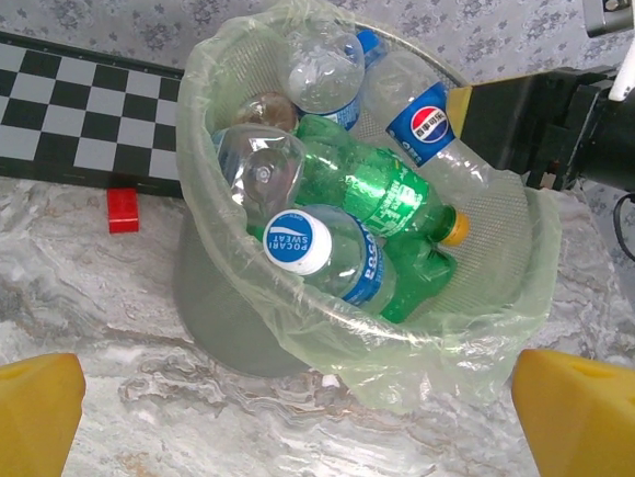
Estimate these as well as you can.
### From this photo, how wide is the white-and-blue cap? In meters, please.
0.036 m

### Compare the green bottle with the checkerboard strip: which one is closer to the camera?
the green bottle

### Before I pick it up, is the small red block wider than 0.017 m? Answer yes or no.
yes

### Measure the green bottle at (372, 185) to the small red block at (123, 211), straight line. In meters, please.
0.309 m

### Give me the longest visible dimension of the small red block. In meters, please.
0.052 m

